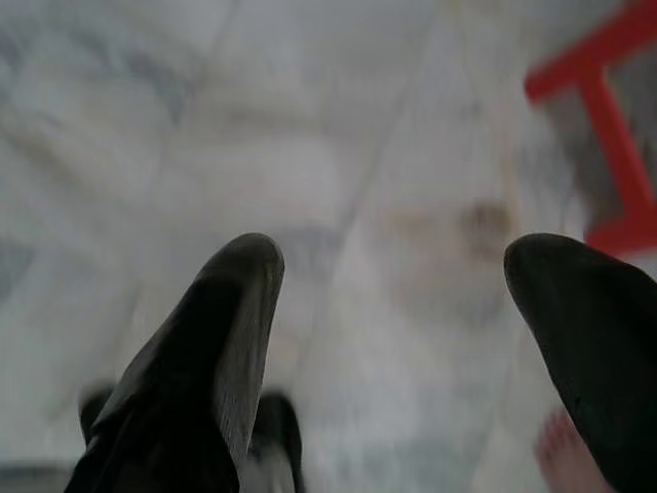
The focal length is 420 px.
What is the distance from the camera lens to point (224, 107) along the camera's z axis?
0.668 meters

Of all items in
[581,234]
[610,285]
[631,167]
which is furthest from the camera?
[581,234]

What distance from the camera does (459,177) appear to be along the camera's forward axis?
661 millimetres

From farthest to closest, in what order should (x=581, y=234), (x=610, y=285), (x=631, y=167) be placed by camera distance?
(x=581, y=234) > (x=631, y=167) > (x=610, y=285)

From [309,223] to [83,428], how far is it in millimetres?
459

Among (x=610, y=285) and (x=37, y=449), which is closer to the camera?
(x=610, y=285)

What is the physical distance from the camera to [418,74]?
2.220ft

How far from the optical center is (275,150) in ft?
2.169

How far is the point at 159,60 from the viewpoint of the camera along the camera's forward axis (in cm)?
67.7

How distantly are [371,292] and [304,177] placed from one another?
0.687 ft

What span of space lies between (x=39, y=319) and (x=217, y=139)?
39.1cm

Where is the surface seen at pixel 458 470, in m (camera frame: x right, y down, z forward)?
(0.197, 0.347, 0.619)

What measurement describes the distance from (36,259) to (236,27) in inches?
19.33

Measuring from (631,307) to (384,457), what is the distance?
637 mm

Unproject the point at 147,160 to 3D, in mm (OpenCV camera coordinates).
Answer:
(-289, -129, 659)

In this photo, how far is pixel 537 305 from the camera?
87mm

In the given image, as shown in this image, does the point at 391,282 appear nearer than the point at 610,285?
No

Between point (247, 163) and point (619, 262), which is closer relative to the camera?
point (619, 262)

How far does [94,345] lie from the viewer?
2.062 feet

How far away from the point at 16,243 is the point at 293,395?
1.615 ft

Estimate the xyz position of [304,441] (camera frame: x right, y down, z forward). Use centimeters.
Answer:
(-3.5, 29.9, 61.7)

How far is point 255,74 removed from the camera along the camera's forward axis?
674 mm

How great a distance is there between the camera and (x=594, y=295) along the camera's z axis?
7.2cm
